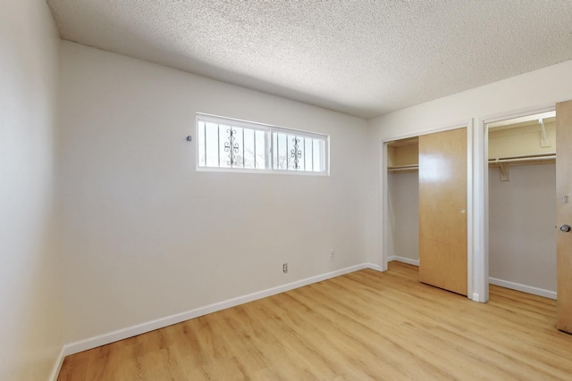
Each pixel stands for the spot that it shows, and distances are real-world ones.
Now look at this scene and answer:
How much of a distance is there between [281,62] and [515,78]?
8.15ft

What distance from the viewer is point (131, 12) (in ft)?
5.49

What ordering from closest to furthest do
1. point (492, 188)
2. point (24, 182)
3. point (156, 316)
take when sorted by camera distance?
point (24, 182) → point (156, 316) → point (492, 188)

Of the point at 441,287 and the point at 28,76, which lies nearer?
the point at 28,76

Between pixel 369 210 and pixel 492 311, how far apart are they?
1.96 meters

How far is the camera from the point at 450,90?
2.96 meters

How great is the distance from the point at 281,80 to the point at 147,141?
1.52 meters

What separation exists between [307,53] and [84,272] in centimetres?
263

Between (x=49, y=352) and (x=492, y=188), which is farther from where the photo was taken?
(x=492, y=188)

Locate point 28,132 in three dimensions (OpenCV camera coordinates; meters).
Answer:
(-1.35, -0.31, 1.28)

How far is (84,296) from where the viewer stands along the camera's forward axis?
6.51 feet

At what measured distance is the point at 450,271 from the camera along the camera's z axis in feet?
10.2

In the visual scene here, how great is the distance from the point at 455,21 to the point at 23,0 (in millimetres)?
2592

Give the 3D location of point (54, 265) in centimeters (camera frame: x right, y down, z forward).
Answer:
(-174, 56, 183)

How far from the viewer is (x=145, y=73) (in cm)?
226

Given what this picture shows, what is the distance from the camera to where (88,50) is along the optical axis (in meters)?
2.03

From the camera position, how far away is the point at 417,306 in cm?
272

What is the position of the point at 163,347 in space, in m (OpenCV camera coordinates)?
(-1.02, 1.30, 2.02)

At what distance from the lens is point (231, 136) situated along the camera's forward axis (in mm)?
2842

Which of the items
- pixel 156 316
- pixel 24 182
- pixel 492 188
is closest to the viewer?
pixel 24 182

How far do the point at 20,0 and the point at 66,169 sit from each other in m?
1.16

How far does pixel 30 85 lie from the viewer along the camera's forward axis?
1313mm

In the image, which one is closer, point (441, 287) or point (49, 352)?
point (49, 352)
